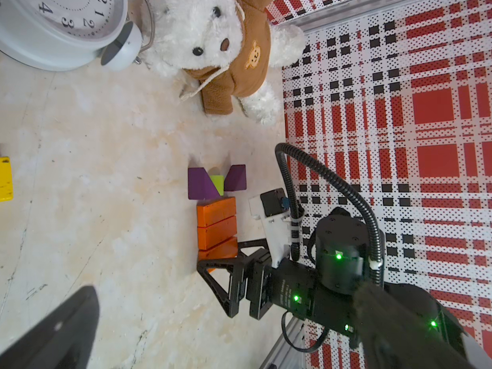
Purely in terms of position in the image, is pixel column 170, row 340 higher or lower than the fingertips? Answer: Lower.
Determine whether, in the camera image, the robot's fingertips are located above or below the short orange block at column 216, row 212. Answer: Below.
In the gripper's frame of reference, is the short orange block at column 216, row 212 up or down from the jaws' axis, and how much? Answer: 172 mm down.
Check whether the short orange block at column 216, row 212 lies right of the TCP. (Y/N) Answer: N.
